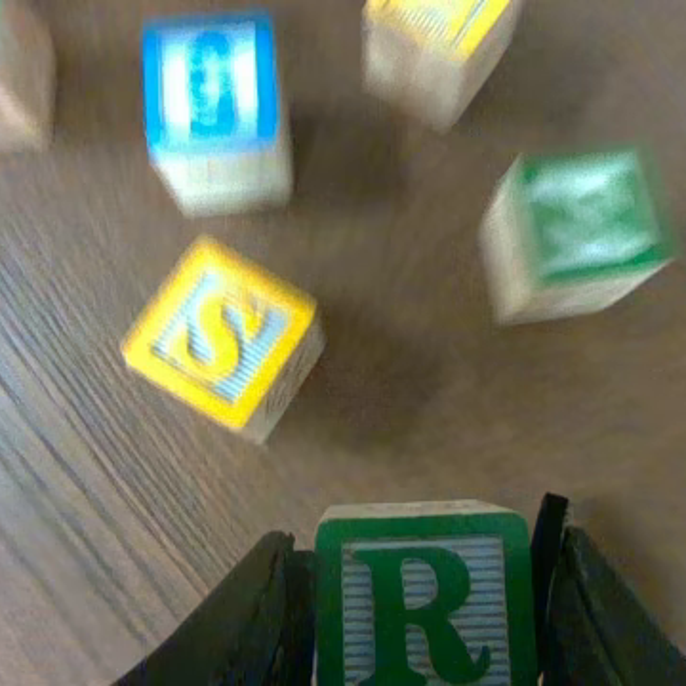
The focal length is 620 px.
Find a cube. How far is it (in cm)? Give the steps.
Position in the image: (425, 597)
Edges: (317, 593), (532, 593)
Size in the image = 532 - 317 = 215 px
Actual size: about 2.8 cm
Depth = focal length * actual size / size in the image = 620 * 2.8 / 215 = 8.1 cm
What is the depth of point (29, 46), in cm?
16.3
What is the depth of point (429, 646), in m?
0.078
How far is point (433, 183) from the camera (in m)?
0.175
